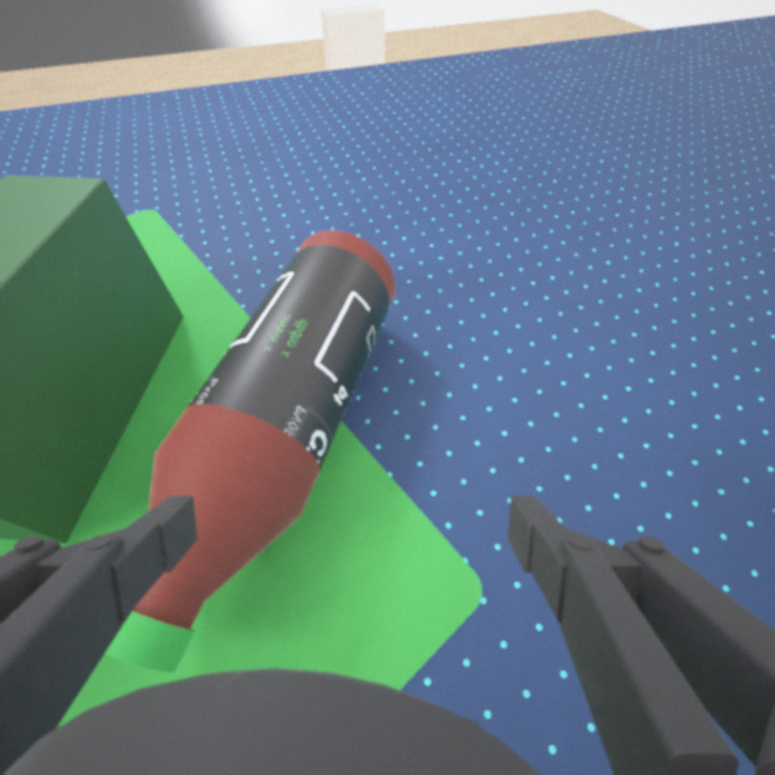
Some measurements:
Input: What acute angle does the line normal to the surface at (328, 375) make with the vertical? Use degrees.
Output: 53
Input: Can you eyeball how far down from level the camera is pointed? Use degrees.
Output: 55
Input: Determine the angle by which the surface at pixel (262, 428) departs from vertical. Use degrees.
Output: 63
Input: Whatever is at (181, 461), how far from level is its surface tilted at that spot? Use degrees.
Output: 29
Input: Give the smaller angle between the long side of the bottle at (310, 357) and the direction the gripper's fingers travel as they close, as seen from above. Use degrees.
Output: 73
